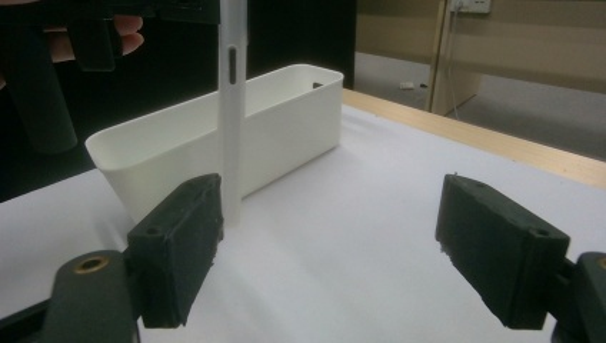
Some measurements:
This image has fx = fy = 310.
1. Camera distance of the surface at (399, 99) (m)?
2.096
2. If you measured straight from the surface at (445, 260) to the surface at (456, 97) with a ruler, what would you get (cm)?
186.9
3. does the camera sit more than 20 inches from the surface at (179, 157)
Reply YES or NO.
NO
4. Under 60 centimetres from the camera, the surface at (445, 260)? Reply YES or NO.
YES
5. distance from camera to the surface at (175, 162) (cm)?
27.2
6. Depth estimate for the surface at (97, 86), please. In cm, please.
79.5
